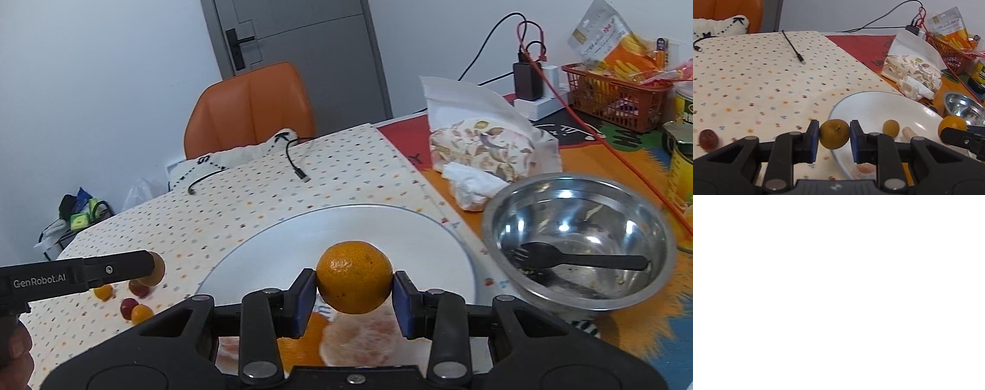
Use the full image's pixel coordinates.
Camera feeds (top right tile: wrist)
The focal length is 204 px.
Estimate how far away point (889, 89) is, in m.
0.400
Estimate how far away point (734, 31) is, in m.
0.690
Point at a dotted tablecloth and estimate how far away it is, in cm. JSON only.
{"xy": [715, 80], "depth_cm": 30.1}
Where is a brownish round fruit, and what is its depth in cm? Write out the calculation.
Location: (834, 134)
Opposite edges: (834, 119), (834, 149)
Size in pixels = 149 − 119 = 30 px
Real size ≈ 2.2 cm
Depth = focal length × real size ÷ size in pixels = 204 × 2.2 ÷ 30 = 15.0 cm
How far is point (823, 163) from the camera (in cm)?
22.4
